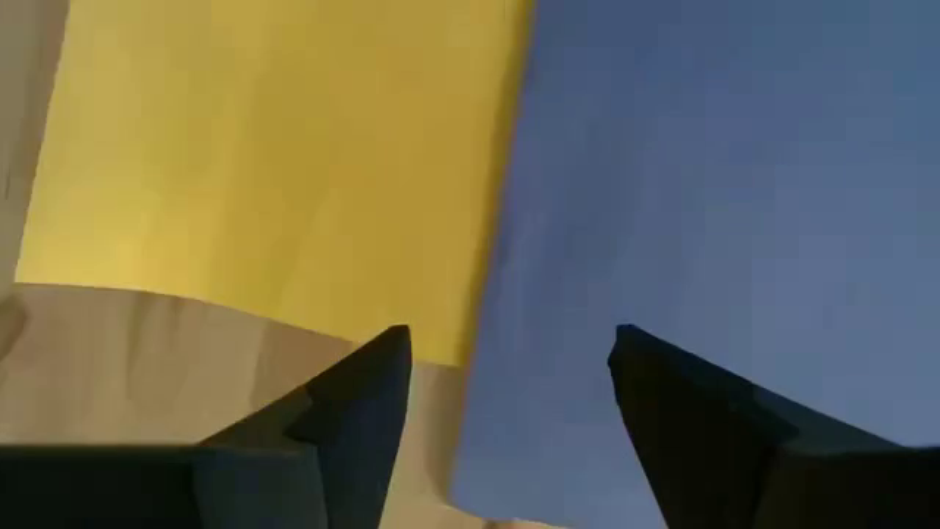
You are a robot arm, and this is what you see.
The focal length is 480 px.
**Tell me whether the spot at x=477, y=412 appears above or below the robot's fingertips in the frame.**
below

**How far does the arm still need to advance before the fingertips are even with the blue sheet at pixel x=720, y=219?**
48 mm

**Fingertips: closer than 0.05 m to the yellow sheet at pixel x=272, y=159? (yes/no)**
no

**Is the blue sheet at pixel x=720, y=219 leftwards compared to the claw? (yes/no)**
no

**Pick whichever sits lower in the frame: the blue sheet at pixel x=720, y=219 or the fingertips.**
the fingertips

